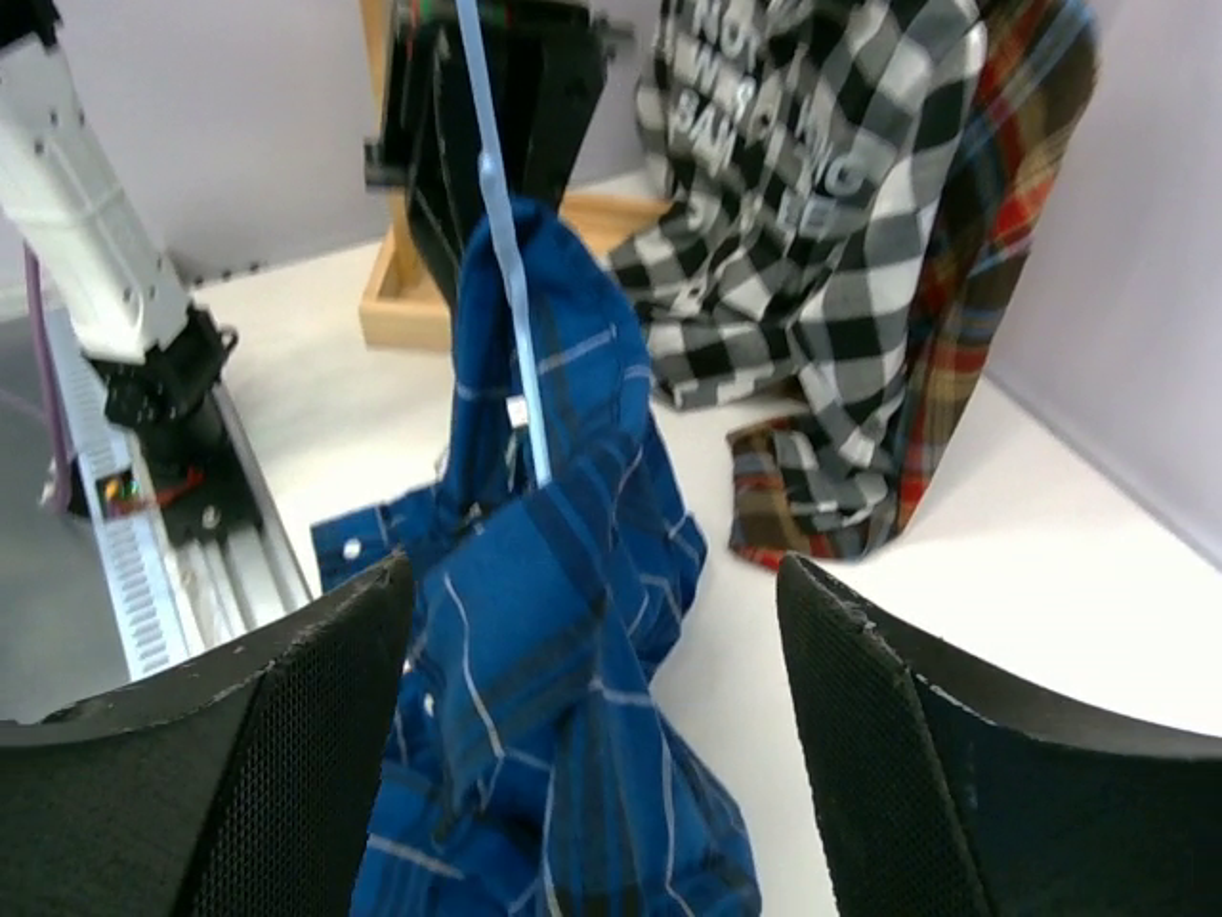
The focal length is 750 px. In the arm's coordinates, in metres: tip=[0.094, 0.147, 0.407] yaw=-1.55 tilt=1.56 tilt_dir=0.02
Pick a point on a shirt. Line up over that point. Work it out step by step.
Shirt: pixel (552, 667)
Going straight down, the gripper lands at: (576, 653)
Gap right in the picture ~ -0.005 m
Gap up in the picture ~ -0.002 m
Picture right, in the arm's axes = (cos(yaw), sin(yaw)) = (cos(-1.55), sin(-1.55)) = (0.021, -1.000)
Picture up, in the arm's axes = (-sin(yaw), cos(yaw)) = (1.000, 0.021)
Move = gap right * picture right + gap up * picture up = -0.005 * (0.021, -1.000) + (-0.002) * (1.000, 0.021) = (-0.002, 0.005) m
Goal = tip + move = (0.094, 0.147) + (-0.002, 0.005) = (0.092, 0.152) m
Length of the move = sqrt((-0.002)**2 + 0.005**2) = 0.005 m
Lined up before the move (within 0.02 m)? 0.005 < 0.02, so yes
